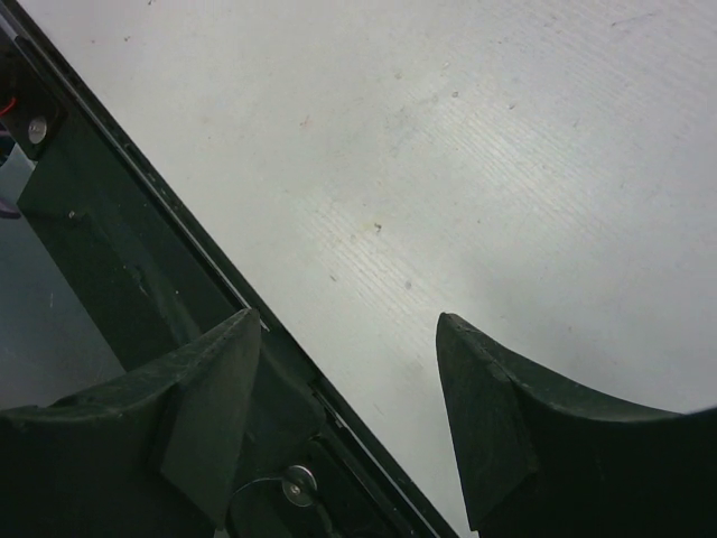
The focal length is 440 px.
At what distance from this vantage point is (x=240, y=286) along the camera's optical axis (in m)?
0.362

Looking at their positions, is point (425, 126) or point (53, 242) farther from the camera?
point (53, 242)

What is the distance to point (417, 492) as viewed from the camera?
0.298 metres

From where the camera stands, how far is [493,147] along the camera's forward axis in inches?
11.00

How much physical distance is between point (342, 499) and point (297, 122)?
0.276 meters

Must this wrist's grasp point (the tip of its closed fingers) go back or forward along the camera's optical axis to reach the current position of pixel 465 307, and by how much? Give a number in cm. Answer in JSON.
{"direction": "forward", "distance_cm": 13.6}

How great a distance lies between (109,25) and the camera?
0.430 metres

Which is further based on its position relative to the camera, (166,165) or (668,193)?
(166,165)

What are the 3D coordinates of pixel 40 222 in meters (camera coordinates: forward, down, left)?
(0.468, -0.048, 0.338)

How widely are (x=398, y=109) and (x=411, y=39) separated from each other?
4.8 centimetres

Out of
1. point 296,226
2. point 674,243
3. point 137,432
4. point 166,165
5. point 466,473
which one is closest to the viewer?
point 137,432

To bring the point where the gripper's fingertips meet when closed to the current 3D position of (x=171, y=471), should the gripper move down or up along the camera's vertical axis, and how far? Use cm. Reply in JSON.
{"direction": "down", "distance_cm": 1.8}

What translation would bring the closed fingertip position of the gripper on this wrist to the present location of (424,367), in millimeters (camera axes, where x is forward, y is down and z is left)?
(146, 48, -48)

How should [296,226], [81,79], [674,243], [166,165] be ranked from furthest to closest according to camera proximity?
[81,79], [166,165], [296,226], [674,243]

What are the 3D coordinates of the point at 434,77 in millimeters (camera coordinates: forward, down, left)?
(296, -127, -52)

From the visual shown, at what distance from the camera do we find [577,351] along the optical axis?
258mm

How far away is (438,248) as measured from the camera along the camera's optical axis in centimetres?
29.3

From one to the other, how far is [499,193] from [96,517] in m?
0.264

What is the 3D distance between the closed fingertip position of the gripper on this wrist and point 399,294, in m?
0.158

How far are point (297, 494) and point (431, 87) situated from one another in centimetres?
30.1

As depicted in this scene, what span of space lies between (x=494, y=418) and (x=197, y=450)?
0.063 meters

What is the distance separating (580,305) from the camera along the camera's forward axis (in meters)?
0.258

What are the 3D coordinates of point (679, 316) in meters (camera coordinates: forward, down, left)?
(0.238, 0.027, -0.176)

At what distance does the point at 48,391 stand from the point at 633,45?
0.586 metres

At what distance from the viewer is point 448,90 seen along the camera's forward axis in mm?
291

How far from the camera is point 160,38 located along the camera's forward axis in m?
0.401

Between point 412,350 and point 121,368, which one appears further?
point 121,368
